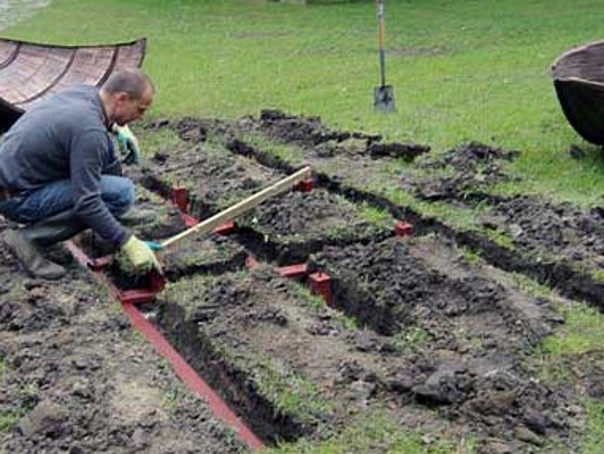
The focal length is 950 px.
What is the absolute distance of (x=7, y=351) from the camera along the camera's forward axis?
422 centimetres

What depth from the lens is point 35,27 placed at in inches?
607

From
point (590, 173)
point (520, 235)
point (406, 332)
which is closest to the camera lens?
point (406, 332)

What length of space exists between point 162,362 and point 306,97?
569cm

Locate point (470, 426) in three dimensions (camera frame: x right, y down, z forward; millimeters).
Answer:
(616, 734, 3567)

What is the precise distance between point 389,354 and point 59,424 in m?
1.46

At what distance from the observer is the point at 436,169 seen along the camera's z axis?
22.5ft

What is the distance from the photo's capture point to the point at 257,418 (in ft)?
12.9

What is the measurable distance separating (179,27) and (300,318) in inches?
442

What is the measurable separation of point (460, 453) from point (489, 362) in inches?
29.1

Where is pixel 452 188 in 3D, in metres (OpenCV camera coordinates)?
(0.98, -0.25, 6.29)

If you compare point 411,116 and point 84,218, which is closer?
point 84,218

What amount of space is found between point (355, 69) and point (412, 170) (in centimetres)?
414

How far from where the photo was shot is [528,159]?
22.7ft

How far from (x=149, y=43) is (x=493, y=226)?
9.01 meters

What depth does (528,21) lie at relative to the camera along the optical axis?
1352 cm

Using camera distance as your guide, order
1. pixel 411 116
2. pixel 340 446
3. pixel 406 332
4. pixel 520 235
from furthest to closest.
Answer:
pixel 411 116 → pixel 520 235 → pixel 406 332 → pixel 340 446

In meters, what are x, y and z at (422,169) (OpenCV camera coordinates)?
(0.86, -0.41, 6.88)

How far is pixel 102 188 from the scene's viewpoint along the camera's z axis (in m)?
5.48

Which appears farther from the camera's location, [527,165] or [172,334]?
[527,165]

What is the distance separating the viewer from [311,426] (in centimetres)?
358

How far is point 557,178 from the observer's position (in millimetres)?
6521

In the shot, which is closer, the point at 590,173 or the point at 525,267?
the point at 525,267
